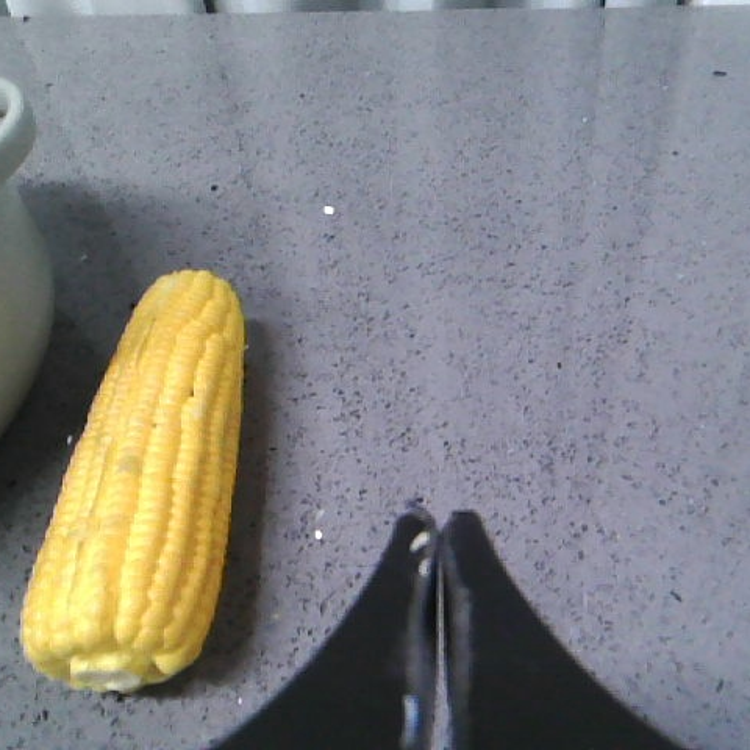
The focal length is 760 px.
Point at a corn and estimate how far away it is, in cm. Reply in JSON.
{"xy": [127, 574], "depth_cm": 20.5}
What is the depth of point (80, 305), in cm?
34.8
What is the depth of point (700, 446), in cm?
28.5
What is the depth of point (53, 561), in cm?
20.8
